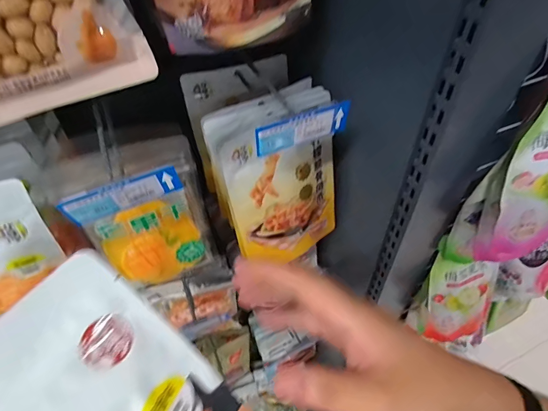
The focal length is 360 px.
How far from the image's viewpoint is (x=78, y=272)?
214mm

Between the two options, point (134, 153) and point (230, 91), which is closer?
point (134, 153)

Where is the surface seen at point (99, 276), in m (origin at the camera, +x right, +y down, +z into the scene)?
(-0.106, 0.043, 0.219)

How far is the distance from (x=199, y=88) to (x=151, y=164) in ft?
0.48

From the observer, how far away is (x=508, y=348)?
1847 millimetres

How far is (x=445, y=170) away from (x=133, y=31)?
40.2cm

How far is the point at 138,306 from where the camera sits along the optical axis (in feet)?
0.75

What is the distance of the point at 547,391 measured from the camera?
1760 millimetres

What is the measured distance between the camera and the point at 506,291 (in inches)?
25.15

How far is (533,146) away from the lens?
36.0 cm

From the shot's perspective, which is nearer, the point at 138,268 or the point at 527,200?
the point at 527,200

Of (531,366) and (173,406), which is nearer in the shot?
(173,406)

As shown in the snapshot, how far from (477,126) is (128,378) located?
44.0cm

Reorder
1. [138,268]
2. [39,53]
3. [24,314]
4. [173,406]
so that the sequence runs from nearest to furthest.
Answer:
1. [24,314]
2. [173,406]
3. [39,53]
4. [138,268]

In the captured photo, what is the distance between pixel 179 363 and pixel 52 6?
0.889ft

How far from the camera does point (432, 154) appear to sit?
1.161ft

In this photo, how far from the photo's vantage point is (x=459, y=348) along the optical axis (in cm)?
88.9

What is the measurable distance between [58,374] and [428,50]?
1.169 ft

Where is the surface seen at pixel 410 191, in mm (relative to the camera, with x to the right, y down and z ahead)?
(153, -16, 405)

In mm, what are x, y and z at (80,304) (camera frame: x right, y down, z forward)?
(-113, 58, 210)

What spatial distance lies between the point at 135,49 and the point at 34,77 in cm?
8.2

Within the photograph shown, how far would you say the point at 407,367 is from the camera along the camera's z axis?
8.83 inches

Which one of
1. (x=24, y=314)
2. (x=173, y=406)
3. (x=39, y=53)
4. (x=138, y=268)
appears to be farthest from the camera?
(x=138, y=268)
